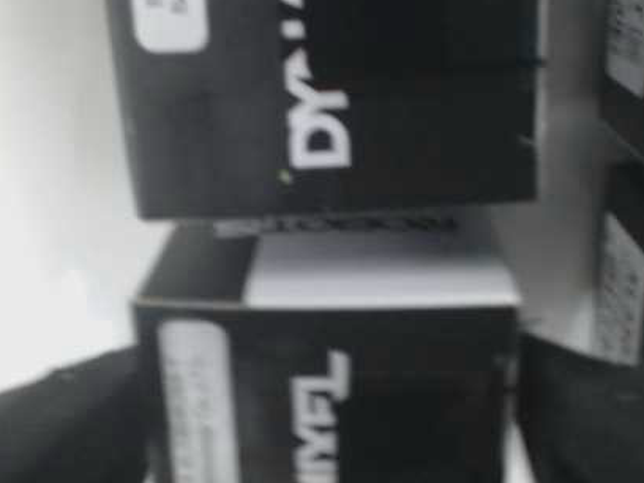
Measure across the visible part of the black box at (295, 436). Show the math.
True size ≈ 4.3 cm
Edges: (157, 439), (503, 433)
Apparent size = √((503 − 157)² + (439 − 433)²) = 346 px
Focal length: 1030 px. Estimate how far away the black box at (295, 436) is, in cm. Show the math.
Depth = focal length × true size / apparent size = 1030 × 4.3 / 346 = 12.8 cm
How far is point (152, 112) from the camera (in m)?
0.113
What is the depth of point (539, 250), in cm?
17.5
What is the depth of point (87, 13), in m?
0.164
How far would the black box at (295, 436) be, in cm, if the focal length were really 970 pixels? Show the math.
Depth = focal length × true size / apparent size = 970 × 4.3 / 346 = 12.1 cm
